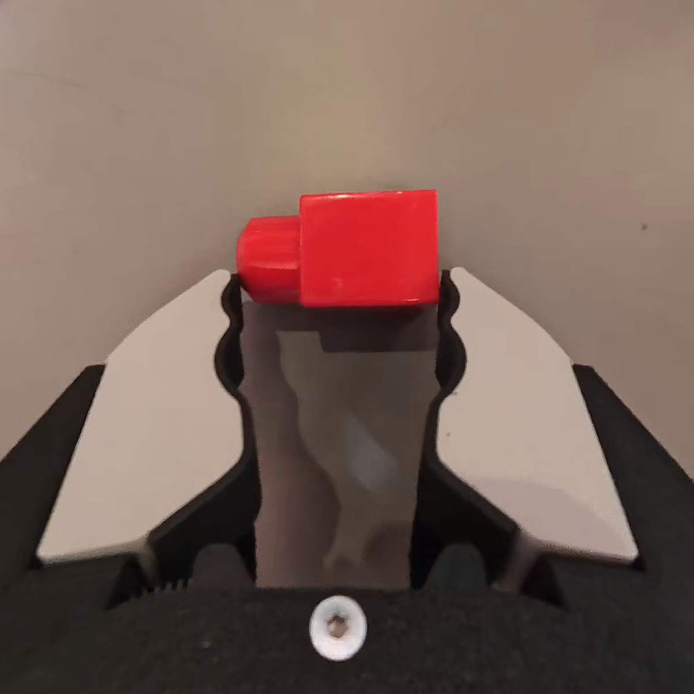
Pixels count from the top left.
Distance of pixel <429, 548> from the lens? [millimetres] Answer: ~154 mm
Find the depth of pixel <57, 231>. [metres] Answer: ~0.161 m
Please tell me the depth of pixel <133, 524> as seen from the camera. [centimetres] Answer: ~6.5 cm
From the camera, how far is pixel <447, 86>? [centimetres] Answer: ~15.3 cm
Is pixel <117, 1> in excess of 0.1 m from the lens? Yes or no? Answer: Yes
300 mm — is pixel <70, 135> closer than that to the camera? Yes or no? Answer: Yes
